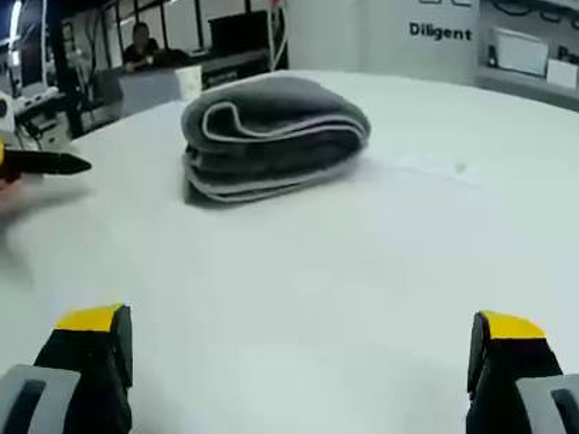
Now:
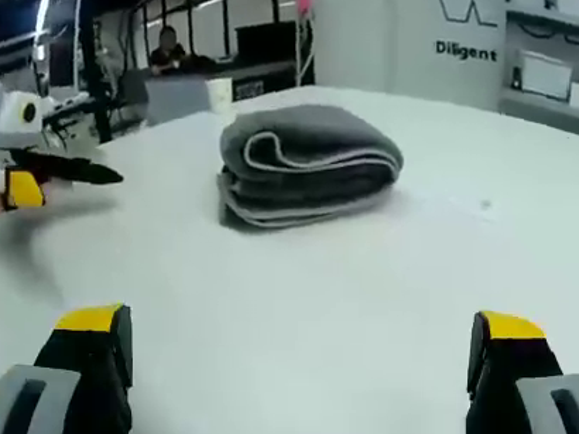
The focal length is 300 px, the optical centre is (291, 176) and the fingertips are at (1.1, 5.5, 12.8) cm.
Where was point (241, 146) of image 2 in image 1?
[199, 119]
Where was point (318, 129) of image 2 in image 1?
[278, 96]
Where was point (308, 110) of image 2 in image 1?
[270, 82]
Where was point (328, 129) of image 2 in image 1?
[288, 95]
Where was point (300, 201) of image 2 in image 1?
[263, 173]
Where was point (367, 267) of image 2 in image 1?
[337, 236]
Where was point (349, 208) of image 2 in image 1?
[316, 177]
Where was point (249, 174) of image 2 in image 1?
[208, 147]
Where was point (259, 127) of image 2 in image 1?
[217, 99]
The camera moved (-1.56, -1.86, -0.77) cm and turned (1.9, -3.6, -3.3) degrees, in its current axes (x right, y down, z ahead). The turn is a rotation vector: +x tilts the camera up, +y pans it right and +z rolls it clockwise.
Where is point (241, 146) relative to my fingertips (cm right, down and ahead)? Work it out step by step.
Same point in image 1: (199, 119)
Lens distortion: too large to triangulate
Depth: about 25.4 cm
Right of the camera = (x - centre x) * depth / focal length = (241 - 291) * 25.4 / 300 = -4.2 cm
Down from the camera = (y - centre y) * depth / focal length = (146 - 176) * 25.4 / 300 = -2.5 cm
From the fingertips = (right, down, depth) - fingertips = (-4.2, -2.5, 25.4) - (1.1, 5.5, 12.8) = (-5.3, -8.0, 12.6) cm
Between the fingers? no
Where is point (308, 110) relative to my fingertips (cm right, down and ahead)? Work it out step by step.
Same point in image 1: (270, 82)
Lens distortion: too large to triangulate
Depth: about 30.9 cm
Right of the camera = (x - centre x) * depth / focal length = (308 - 291) * 30.9 / 300 = 1.8 cm
Down from the camera = (y - centre y) * depth / focal length = (110 - 176) * 30.9 / 300 = -6.8 cm
From the fingertips = (right, down, depth) - fingertips = (1.8, -6.8, 30.9) - (1.1, 5.5, 12.8) = (0.7, -12.3, 18.1) cm
Between the fingers? no
